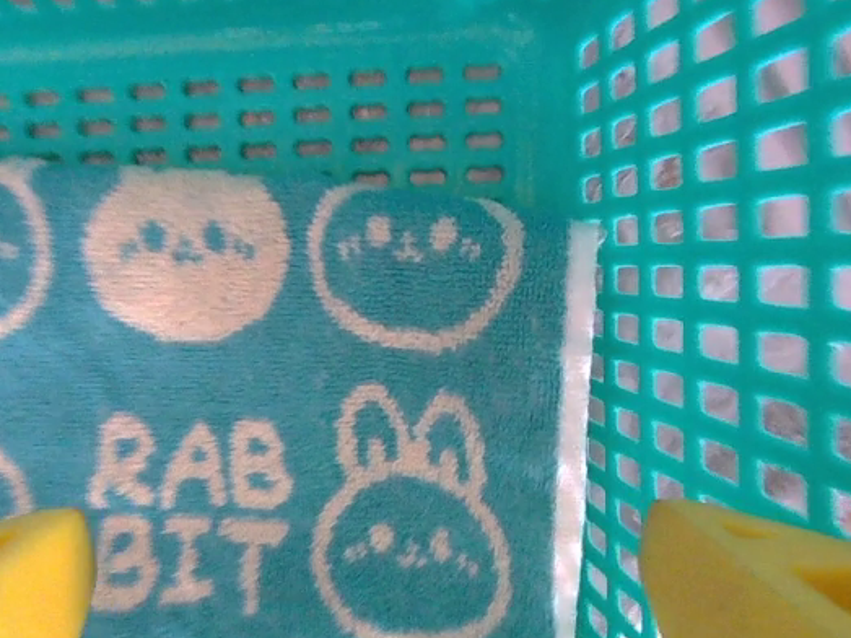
Measuring x from the photo's centre, increasing to the left, is the teal basket near 648,70's horizontal error positive or negative?
a: positive b: negative
b
Is the part of the teal basket near 648,70 lost if only the right half of the frame is kept?
a: no b: yes
a
